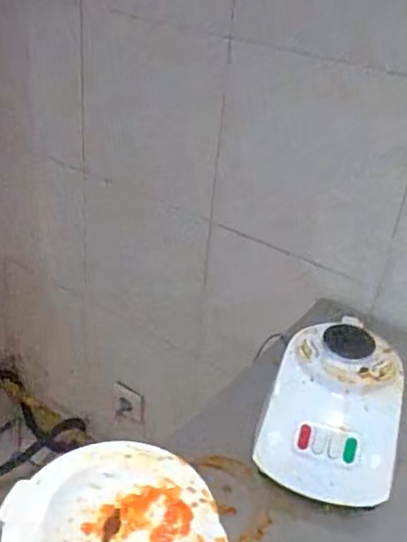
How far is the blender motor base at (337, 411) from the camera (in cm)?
64.9
